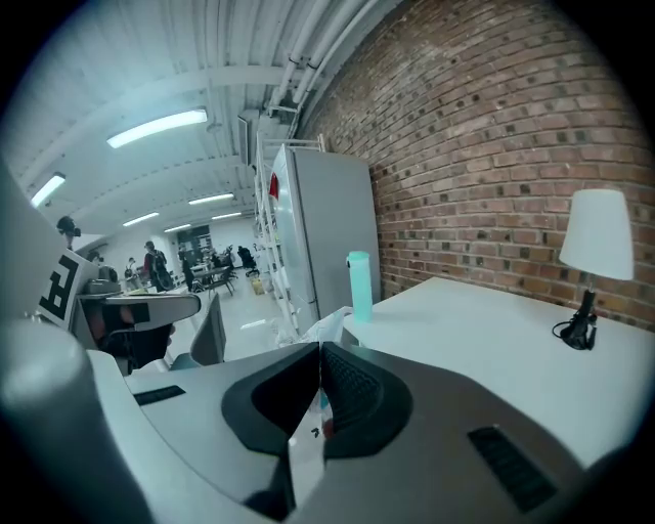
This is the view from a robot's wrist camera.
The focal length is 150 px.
The distance between the lens and point [413, 276] is 85.7cm.
Along the optical axis, point [288, 135] lies beyond point [382, 150] by 93.7cm.
Out of point [328, 126] and point [390, 213], closest to the camera is point [390, 213].
Point [399, 130] is at a depth of 66.3cm.
Point [417, 279] lies at roughly 84.0cm from the camera.
